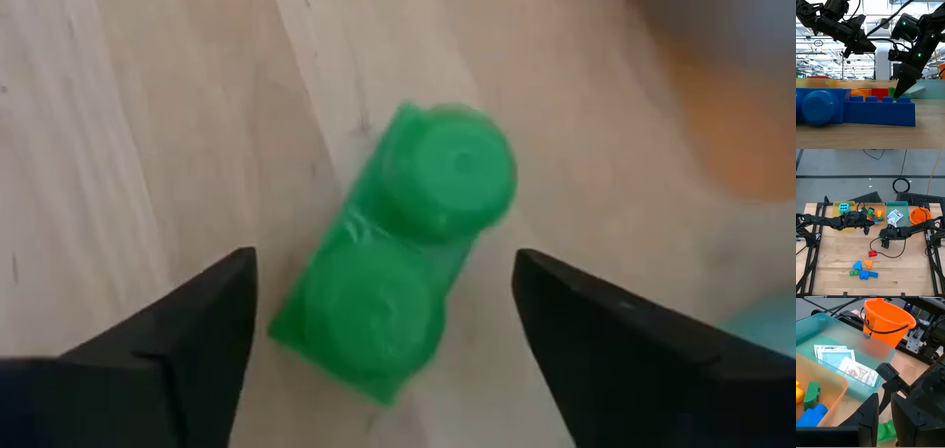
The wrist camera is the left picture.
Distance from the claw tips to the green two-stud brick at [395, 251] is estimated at 22 millimeters.
